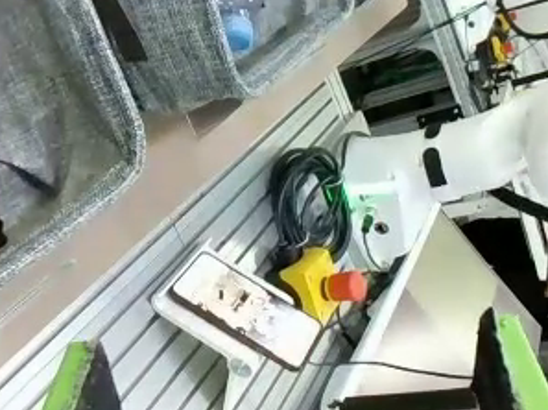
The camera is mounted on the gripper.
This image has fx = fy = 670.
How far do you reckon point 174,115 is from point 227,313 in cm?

23.3

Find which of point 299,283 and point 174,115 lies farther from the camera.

point 299,283

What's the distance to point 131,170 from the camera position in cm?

32.8

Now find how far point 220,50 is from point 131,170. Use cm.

10.2

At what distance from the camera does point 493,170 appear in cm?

91.4

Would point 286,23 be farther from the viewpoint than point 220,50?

yep

